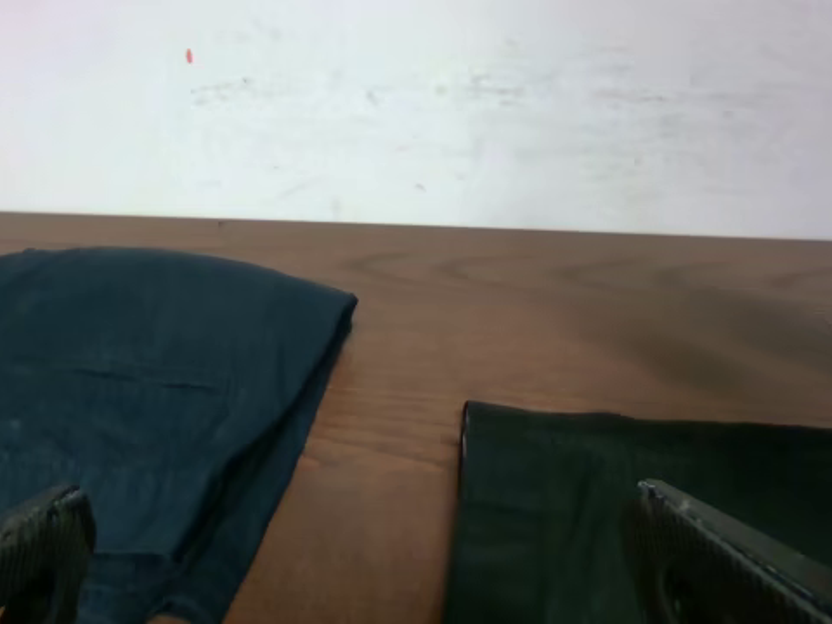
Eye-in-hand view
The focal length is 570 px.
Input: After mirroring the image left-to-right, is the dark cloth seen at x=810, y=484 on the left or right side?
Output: left
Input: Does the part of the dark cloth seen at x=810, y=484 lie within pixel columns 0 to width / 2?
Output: no
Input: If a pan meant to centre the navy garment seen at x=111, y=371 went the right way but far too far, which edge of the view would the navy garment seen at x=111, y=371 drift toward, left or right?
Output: right
